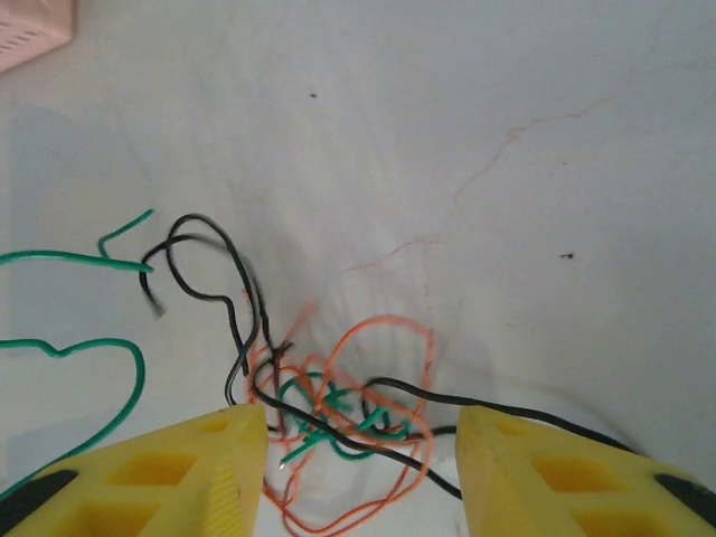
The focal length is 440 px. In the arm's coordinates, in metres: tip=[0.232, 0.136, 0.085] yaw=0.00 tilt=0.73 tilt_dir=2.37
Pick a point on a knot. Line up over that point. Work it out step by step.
Knot: pixel (346, 414)
Where the gripper would land: (473, 366)
Gap right in the image ≈ -0.054 m
Gap up in the image ≈ -0.027 m
Image right, in the arm's axes = (cos(yaw), sin(yaw)) = (cos(0.00), sin(0.00)) = (1.000, 0.000)
Image up, in the arm's axes = (-sin(yaw), cos(yaw)) = (0.000, 1.000)
Move = gap right * image right + gap up * image up = -0.054 * (1.000, 0.000) + (-0.027) * (0.000, 1.000) = (-0.054, -0.027) m
New position = tip + move = (0.232, 0.136) + (-0.054, -0.027) = (0.178, 0.109) m
Length of the move = sqrt((-0.054)^2 + (-0.027)^2) = 0.060 m
Lined up before the move (within 0.02 m)? 0.060 >= 0.02, so no
